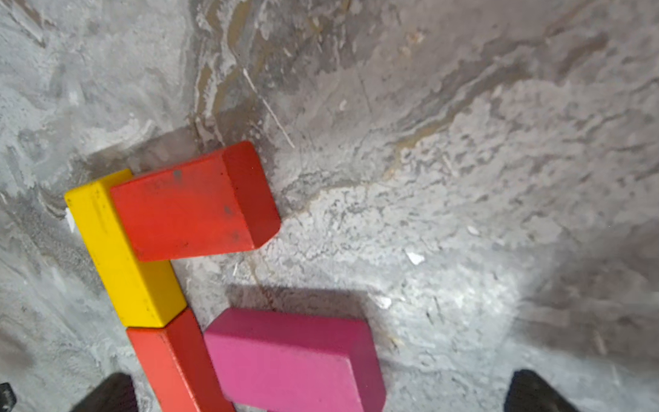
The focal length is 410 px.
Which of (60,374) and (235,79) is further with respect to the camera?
(60,374)

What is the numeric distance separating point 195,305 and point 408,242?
0.104 m

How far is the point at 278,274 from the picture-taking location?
5.72 inches

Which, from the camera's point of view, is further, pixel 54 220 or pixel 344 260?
pixel 54 220

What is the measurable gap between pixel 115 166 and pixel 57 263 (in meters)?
0.092

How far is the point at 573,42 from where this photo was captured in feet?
0.260

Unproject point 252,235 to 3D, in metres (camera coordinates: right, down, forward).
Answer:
(-0.023, 0.008, 0.122)

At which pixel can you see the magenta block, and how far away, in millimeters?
[297, 368], 134 millimeters

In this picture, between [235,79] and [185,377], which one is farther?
[185,377]

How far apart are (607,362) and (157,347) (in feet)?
0.512

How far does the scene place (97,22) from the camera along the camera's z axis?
13.9 centimetres

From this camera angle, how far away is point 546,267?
0.328 ft

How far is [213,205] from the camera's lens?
12.4cm

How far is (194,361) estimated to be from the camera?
0.177 m

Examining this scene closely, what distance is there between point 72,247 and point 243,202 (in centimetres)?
13.8

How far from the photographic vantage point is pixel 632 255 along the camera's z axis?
0.296 feet

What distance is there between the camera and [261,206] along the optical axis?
0.126 meters

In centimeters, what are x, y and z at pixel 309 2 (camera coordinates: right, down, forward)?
(-0.5, -4.9, 10.1)
